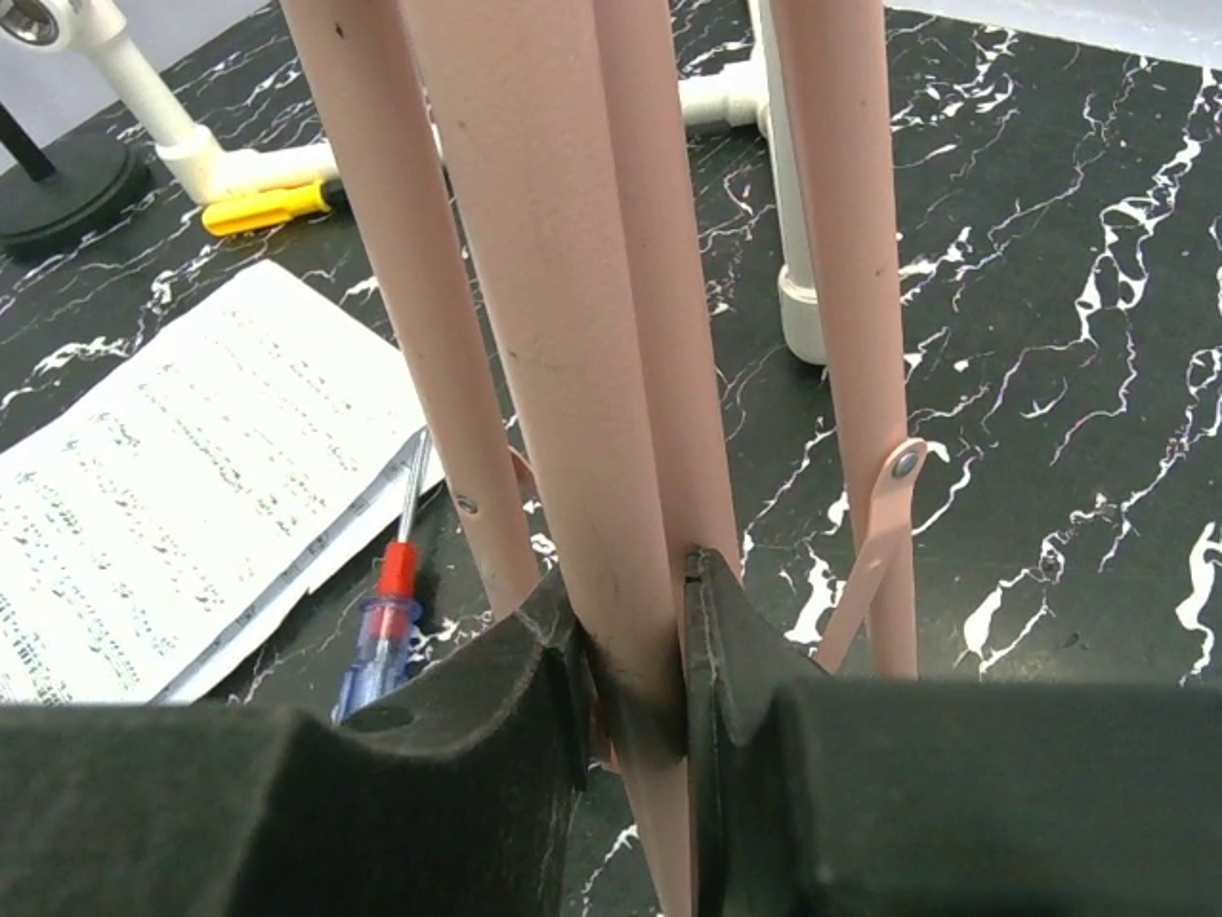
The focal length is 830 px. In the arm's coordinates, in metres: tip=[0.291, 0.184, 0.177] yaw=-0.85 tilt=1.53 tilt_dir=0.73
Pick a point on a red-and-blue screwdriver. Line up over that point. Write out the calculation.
Red-and-blue screwdriver: at (388, 640)
Going straight down, the gripper lands at: (749, 809)
Error right in the picture ≈ -0.134 m
Error up in the picture ≈ 0.066 m
Picture right, in the arm's axes = (cos(yaw), sin(yaw)) = (cos(-0.85), sin(-0.85)) = (0.660, -0.751)
Picture up, in the arm's axes = (-sin(yaw), cos(yaw)) = (0.751, 0.660)
Move = error right · picture right + error up · picture up = -0.134 · (0.660, -0.751) + 0.066 · (0.751, 0.660) = (-0.039, 0.144) m
New position = tip + move = (0.291, 0.184) + (-0.039, 0.144) = (0.252, 0.328) m
Length of the move = √((-0.039)² + 0.144²) = 0.149 m
Lined up to begin with (within 0.02 m)? 0.149 ≥ 0.02, so no
